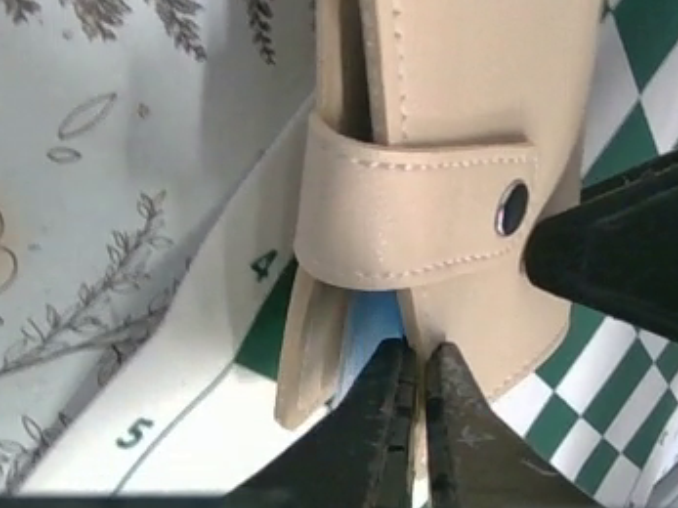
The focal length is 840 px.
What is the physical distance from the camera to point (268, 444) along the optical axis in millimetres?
180

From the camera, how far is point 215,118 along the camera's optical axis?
0.434ft

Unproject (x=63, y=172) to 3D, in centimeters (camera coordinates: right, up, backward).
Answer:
(-3.7, 1.1, -12.0)

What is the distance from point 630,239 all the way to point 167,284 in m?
0.08

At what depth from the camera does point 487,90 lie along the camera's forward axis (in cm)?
12.9

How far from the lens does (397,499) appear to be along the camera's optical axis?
79 millimetres

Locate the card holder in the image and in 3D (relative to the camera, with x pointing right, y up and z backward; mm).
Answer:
(456, 28), at (17, 32, -118)

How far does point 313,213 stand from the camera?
124 millimetres

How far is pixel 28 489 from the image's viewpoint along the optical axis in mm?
143

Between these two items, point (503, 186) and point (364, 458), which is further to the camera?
point (503, 186)

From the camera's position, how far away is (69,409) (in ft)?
0.46

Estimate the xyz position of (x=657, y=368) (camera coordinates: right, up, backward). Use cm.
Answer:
(13.4, -4.8, -33.9)

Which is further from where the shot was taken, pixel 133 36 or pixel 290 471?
pixel 133 36

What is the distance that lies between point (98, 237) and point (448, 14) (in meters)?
0.06

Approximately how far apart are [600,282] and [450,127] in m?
0.05

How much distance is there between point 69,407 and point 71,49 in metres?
0.06

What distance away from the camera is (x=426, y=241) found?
12.8cm

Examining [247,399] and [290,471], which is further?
[247,399]
